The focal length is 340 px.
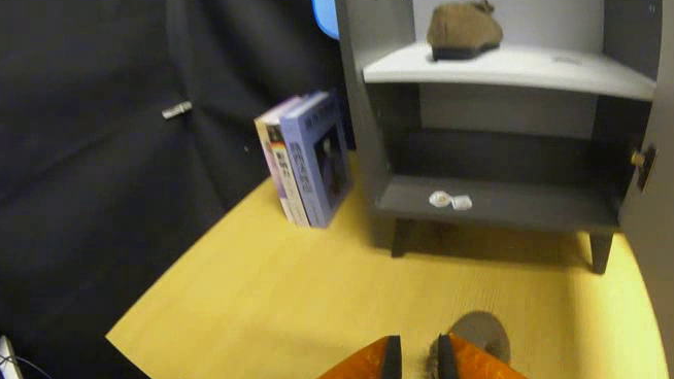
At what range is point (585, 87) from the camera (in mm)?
251

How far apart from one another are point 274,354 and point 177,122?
30.02 inches

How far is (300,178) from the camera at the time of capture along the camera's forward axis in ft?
1.879

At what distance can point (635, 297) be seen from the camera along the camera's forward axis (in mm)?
309

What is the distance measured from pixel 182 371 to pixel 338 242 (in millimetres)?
367

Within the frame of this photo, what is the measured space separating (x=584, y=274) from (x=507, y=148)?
0.908 ft

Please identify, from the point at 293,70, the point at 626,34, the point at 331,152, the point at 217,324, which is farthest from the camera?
the point at 293,70

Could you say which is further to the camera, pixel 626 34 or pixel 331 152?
pixel 331 152

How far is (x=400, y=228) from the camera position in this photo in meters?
0.510

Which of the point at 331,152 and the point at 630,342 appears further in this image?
the point at 331,152

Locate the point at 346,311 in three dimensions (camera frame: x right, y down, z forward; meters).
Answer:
(0.007, 0.194, 0.445)

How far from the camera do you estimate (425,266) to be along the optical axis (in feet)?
1.587

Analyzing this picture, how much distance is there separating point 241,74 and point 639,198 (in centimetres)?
90.5

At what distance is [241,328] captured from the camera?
0.458 metres

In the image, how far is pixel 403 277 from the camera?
476 mm

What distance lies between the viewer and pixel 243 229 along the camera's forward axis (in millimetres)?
678

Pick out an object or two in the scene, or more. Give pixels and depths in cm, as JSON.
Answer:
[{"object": "pale shelf", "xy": [512, 69], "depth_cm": 29.0}]

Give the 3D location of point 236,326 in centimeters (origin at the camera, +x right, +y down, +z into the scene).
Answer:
(-16.4, 23.2, 46.1)
